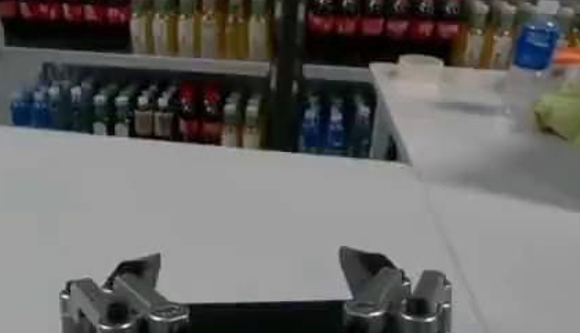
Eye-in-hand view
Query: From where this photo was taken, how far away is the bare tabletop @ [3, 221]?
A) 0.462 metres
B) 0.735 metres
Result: A
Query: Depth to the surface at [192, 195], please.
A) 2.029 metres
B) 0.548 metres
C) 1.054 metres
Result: B
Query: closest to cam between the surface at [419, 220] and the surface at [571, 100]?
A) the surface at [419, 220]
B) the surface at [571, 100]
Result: A
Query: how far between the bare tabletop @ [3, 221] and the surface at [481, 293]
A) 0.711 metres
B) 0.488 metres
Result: B
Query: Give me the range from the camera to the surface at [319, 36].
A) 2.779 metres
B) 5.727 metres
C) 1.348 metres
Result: C
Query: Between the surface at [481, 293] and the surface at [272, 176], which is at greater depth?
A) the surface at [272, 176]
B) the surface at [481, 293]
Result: A
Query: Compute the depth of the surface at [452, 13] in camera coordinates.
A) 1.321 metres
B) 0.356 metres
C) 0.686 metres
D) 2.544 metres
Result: A
